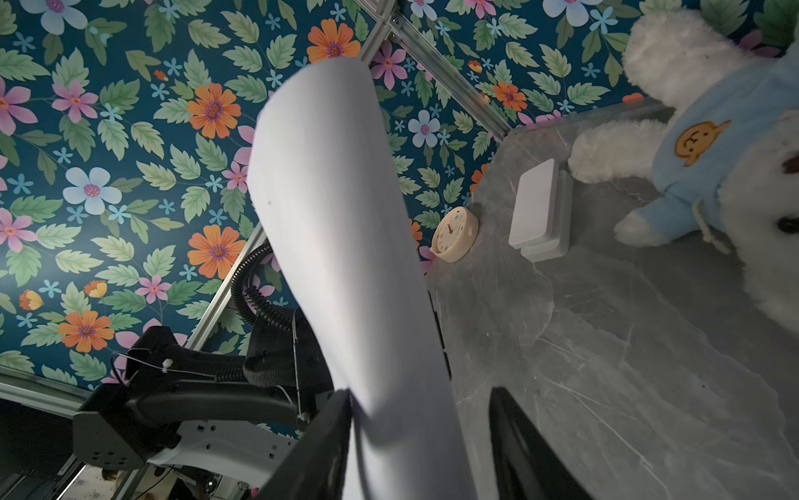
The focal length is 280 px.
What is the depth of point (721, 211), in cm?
22.3
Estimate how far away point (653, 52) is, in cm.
30.0
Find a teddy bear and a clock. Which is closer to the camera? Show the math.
Teddy bear: at (720, 158), depth ≈ 22.5 cm
Clock: at (456, 233), depth ≈ 63.5 cm
Compare the depths: 22.5 < 63.5
Closer to the camera: teddy bear
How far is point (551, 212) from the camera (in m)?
0.406
